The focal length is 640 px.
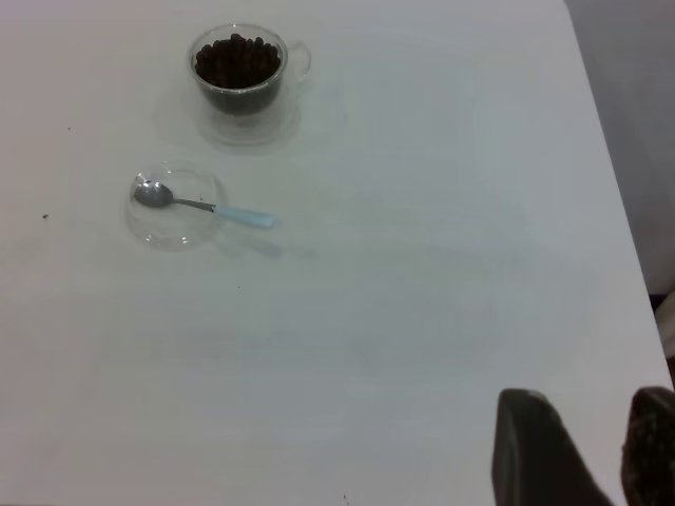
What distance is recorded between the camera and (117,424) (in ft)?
1.531

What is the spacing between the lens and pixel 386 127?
24.47 inches

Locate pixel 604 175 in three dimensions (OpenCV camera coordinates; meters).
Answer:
(0.251, -0.077, 0.594)

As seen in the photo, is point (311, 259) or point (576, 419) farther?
point (311, 259)

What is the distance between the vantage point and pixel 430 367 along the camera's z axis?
1.618ft

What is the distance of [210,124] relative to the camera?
24.39 inches

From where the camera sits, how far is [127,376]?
0.485 meters

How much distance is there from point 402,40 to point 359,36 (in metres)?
0.046

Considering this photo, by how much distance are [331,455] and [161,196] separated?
0.269 meters

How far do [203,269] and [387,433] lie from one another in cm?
20.1

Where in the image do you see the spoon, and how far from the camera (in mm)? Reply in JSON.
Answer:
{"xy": [200, 205], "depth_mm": 568}

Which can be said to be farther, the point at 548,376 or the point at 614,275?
the point at 614,275

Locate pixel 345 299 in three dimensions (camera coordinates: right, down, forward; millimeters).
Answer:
(11, 34, 522)

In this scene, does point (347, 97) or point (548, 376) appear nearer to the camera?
point (548, 376)

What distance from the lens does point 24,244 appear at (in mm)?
544

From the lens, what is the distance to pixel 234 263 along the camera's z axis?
539 mm

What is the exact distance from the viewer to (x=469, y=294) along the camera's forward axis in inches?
20.74

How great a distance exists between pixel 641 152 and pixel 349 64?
1.774 feet
